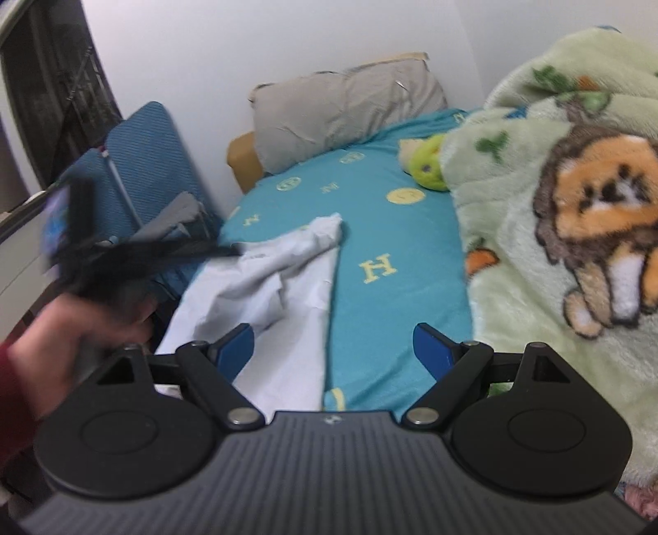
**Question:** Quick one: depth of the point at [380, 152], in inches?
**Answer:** 32.7 in.

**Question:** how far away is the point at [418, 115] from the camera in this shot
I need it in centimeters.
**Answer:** 88.2 cm.

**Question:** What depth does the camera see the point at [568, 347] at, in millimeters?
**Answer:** 170 mm.

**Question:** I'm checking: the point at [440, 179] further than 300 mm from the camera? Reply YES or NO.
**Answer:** YES.

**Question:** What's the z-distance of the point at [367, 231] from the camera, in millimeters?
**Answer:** 476 mm.

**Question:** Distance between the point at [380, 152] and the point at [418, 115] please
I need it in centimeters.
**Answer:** 21.1 cm.

